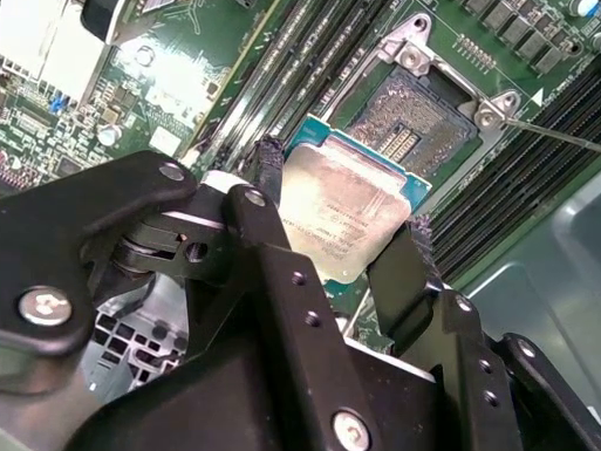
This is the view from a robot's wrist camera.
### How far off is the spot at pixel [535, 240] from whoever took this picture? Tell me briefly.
The z-distance from the camera to the spot at pixel [535, 240] is 247 mm.

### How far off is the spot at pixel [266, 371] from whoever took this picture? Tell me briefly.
The z-distance from the camera to the spot at pixel [266, 371] is 71 mm.

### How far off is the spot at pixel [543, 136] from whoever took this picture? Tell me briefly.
The z-distance from the camera to the spot at pixel [543, 136] is 224 mm.

